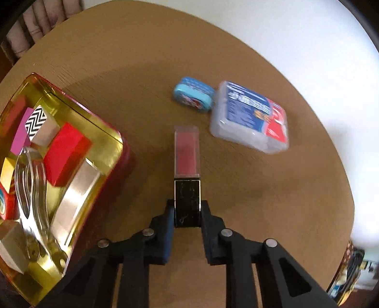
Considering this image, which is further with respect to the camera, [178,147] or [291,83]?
[291,83]

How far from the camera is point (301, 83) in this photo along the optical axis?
0.742ft

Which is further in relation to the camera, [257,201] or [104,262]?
[257,201]

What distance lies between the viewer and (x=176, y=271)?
12.1 centimetres

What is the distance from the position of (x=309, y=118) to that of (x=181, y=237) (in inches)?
13.00

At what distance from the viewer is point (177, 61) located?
0.600 feet

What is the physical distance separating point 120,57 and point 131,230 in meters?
0.226

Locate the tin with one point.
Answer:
(115, 152)

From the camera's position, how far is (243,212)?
0.153 m

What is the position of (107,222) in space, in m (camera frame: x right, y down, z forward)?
(-0.081, 0.066, 0.119)

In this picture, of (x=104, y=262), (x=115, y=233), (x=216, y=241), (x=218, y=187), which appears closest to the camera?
(x=104, y=262)

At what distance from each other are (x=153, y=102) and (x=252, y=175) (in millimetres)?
145

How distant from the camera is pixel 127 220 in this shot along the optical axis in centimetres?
12.4

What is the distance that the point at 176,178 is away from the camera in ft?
0.376

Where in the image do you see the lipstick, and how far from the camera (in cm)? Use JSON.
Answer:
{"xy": [186, 176], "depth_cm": 11.5}

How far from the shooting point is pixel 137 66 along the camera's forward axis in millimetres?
167

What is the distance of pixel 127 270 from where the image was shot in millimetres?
46

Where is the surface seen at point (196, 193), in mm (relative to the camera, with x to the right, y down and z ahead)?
(6, 30, 112)

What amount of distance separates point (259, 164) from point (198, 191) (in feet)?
0.339
